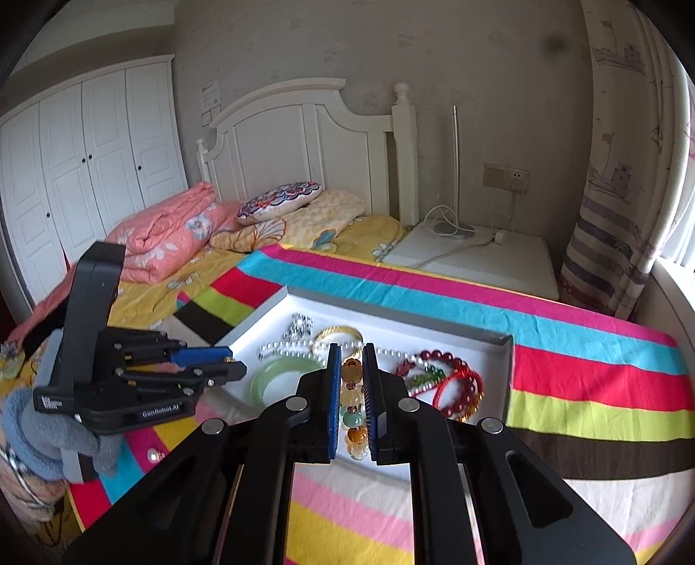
Pixel (347,294) and pixel (237,101) differ in depth, and the closer of them is pixel (347,294).
The distance between the lens and pixel (521,255) is 0.706 m.
The camera sees pixel (235,111) at a depth of 1.189 m.
